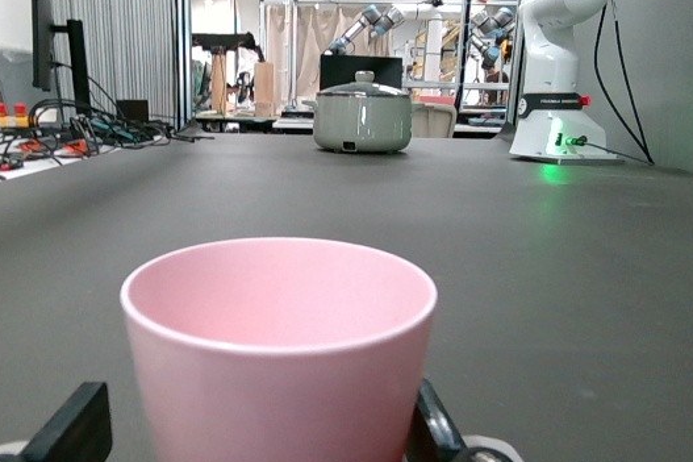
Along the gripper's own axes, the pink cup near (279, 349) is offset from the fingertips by 0.01m to the right, 0.04m up and 0.07m back.
